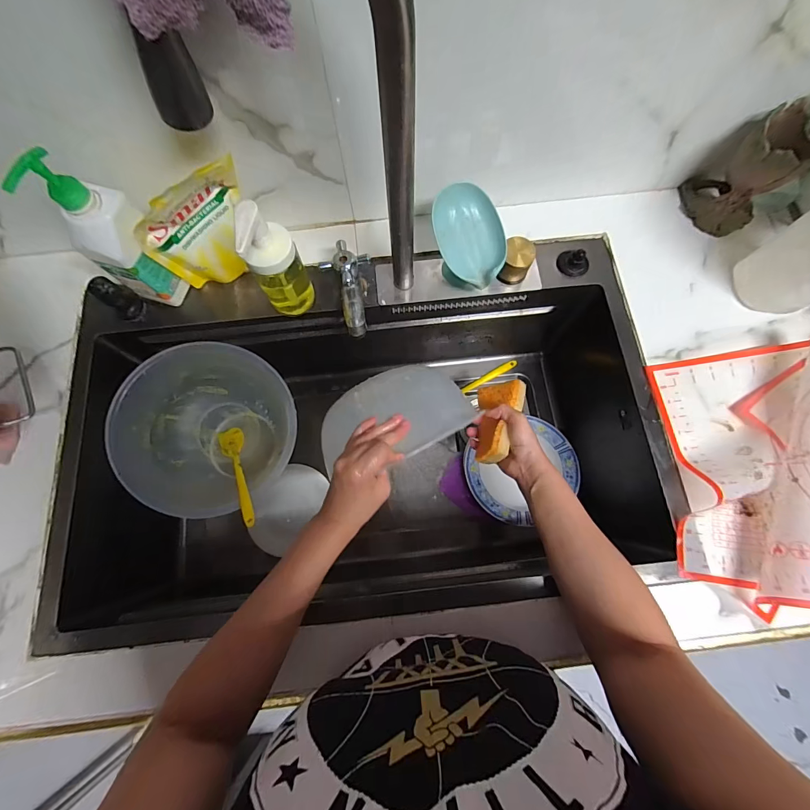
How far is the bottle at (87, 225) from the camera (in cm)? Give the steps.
Edge pixels: (18, 156), (187, 293)
True size ≈ 25.1 cm
Apparent size = √((187 − 18)² + (293 − 156)²) = 218 px
Focal length ≈ 360 px
Depth = focal length × true size / apparent size = 360 × 25.1 / 218 = 41.4 cm
